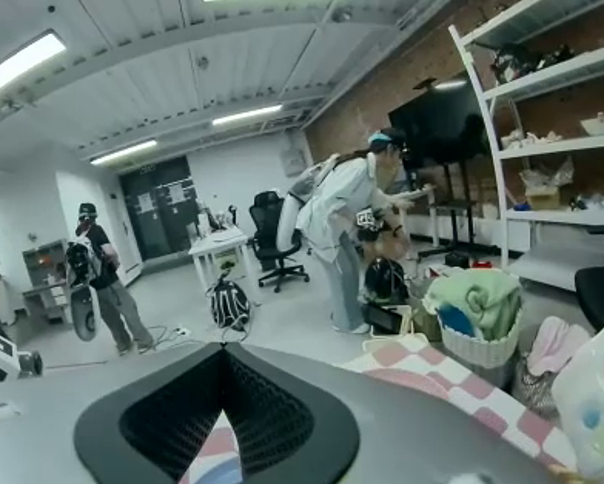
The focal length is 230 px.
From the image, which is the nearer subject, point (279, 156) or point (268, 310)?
point (268, 310)

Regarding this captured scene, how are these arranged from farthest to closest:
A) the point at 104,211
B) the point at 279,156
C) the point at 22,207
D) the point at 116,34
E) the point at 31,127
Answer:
the point at 279,156 → the point at 104,211 → the point at 22,207 → the point at 31,127 → the point at 116,34

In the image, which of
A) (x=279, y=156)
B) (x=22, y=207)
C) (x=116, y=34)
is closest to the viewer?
(x=116, y=34)

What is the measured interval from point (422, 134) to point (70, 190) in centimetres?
465.8

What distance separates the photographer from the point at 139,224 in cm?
380.6

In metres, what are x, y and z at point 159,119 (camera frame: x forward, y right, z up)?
(2.962, -2.182, 2.007)

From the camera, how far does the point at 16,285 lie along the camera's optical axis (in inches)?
70.93

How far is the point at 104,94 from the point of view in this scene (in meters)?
1.743

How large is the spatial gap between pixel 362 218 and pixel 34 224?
4122 millimetres

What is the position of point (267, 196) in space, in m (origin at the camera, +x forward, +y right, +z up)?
(2.936, -0.427, 0.583)

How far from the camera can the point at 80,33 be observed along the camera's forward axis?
86.4 centimetres

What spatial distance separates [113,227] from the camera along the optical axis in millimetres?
3483

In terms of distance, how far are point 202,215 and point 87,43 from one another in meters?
2.406

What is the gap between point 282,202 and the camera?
2.951m

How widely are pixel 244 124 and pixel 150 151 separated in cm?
192.3

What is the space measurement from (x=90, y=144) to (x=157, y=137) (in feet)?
4.019

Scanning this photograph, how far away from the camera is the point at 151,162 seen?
12.228 feet

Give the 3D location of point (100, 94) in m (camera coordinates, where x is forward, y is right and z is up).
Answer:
(1.719, -2.203, 1.748)

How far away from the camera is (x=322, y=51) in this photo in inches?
106.23

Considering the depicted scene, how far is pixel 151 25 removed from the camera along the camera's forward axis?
1229 mm

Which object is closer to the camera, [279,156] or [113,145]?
[113,145]

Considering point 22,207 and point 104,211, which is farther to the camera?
point 104,211

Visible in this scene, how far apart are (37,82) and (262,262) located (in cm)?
348.8
